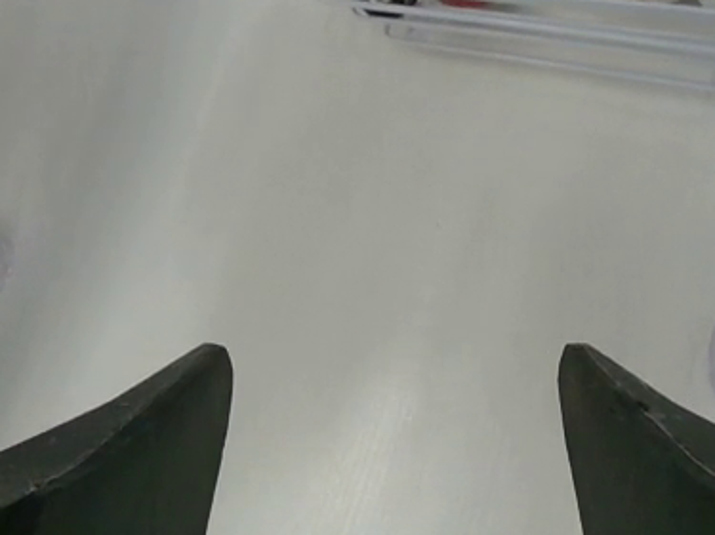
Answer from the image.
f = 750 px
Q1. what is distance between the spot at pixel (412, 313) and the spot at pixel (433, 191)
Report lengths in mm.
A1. 69

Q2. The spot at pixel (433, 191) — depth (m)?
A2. 0.415

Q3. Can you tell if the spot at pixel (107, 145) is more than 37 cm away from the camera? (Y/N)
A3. Y

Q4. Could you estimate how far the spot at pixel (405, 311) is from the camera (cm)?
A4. 40.6

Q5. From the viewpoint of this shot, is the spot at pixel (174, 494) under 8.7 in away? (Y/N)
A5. Y

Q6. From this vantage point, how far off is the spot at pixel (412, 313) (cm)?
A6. 40.4

